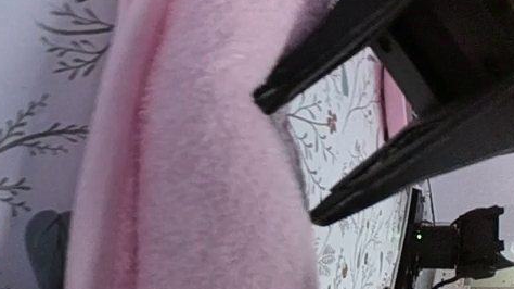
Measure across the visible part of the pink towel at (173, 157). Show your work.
Real size ~ 5.8 cm
Edge pixels: (86, 155), (296, 160)
Size in pixels = sqrt((296 - 86)**2 + (160 - 155)**2) = 210 px
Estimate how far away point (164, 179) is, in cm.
8.6
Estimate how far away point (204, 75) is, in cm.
9.0
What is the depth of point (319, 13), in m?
0.105
